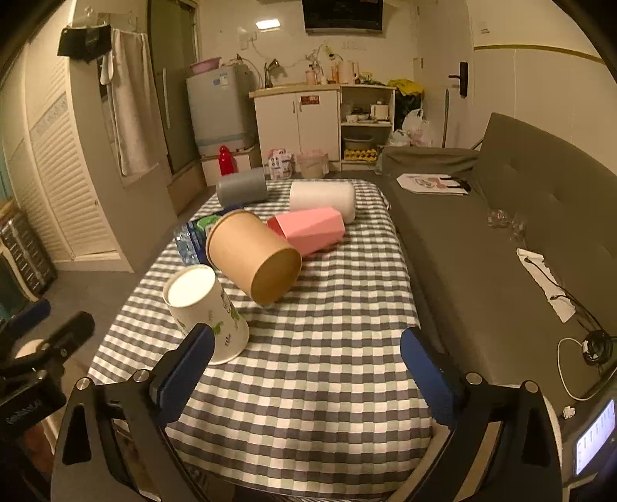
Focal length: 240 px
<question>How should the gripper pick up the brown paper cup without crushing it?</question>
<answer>Grip its sides gently.</answer>
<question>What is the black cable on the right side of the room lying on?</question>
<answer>The black cable is lying on the grey padded seat.</answer>
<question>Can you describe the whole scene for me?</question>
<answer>A table with a checkered cloth stands in a small room, with several cup-like items grouped on it. A long grey padded seat runs along the right side, and a white cabinet with a counter and open shelves is at the back. Dark gripper fingers are visible at the bottom of the view.</answer>
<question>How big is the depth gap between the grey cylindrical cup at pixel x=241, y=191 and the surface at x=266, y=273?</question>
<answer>0.212 meters</answer>
